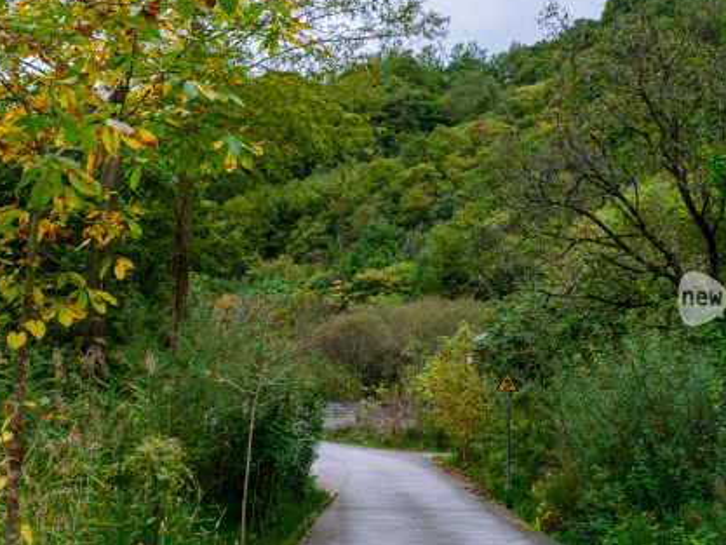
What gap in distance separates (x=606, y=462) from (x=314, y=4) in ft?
27.8

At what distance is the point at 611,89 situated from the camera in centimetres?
1378

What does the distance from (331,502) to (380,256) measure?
32092 mm

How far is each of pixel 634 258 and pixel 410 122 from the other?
41.1m

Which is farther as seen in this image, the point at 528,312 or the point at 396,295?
the point at 396,295

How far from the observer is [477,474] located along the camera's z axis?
18.8 meters

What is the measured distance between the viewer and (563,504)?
38.7 ft

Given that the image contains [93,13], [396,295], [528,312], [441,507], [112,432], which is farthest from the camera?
[396,295]

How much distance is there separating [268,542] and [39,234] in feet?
21.6

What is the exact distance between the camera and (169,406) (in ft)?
29.5

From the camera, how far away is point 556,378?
13.5m

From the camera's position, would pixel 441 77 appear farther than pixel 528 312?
Yes

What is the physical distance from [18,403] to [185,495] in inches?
216

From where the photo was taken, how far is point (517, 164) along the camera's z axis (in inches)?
562

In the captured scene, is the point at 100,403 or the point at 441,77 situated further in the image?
the point at 441,77

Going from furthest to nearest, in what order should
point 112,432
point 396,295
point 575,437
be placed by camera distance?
point 396,295, point 575,437, point 112,432

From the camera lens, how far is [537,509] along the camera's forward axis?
12776 mm

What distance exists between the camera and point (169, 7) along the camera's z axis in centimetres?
322

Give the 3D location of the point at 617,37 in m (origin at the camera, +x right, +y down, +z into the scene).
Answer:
(4.42, -4.07, 13.89)

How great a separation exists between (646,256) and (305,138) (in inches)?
276

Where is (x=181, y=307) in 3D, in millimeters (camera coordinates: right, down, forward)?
(-3120, 609, 13677)

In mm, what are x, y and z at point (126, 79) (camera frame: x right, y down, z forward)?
(-990, -806, 3353)

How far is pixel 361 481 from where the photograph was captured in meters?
17.6
